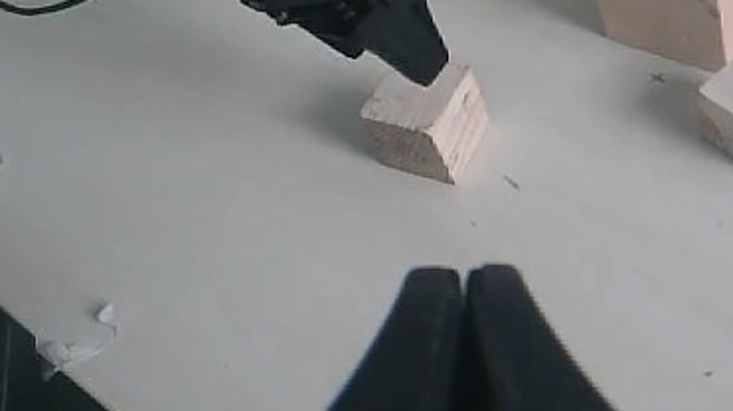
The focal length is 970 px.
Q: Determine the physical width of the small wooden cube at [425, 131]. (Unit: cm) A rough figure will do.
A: 7 cm
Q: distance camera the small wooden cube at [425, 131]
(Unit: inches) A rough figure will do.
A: 21 in
